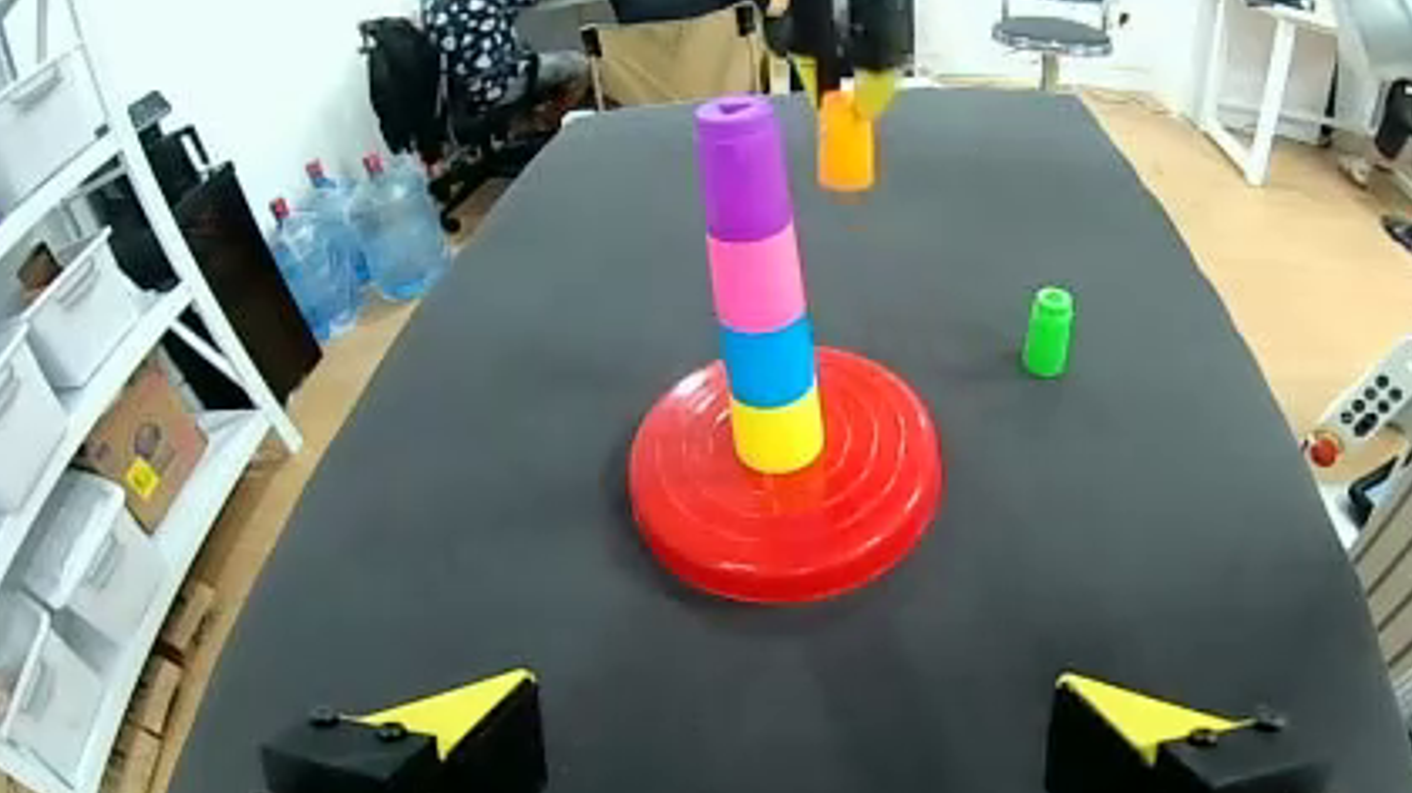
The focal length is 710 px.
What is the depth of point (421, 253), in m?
1.88
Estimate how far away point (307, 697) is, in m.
0.30
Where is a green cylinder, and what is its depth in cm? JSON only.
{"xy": [1047, 337], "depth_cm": 42.0}
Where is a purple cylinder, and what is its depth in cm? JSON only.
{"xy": [734, 129], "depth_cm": 25.1}
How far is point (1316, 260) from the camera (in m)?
1.70
